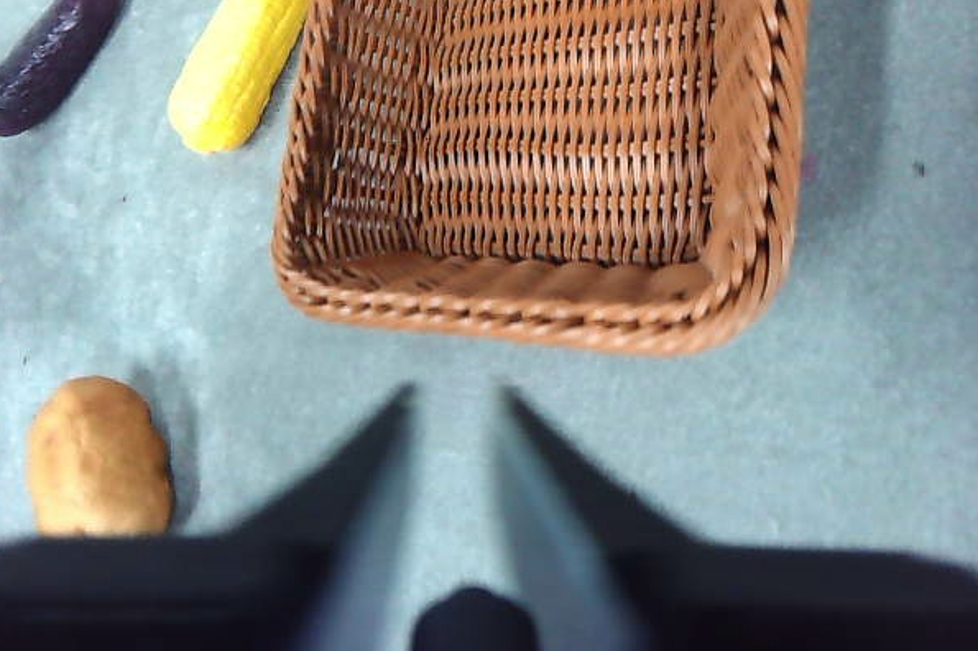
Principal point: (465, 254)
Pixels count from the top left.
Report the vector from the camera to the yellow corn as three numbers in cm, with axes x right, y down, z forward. [-12.4, -8.0, 37.5]
